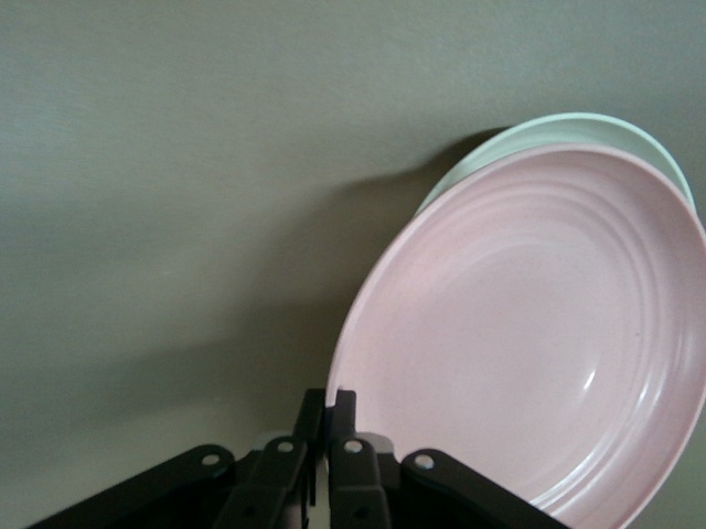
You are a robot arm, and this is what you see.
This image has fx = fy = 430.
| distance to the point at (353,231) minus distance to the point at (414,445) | 6 cm |
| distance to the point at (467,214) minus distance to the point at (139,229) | -6 cm |
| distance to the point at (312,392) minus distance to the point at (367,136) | -6 cm |
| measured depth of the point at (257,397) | 25 cm |
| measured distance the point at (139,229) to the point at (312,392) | 12 cm |
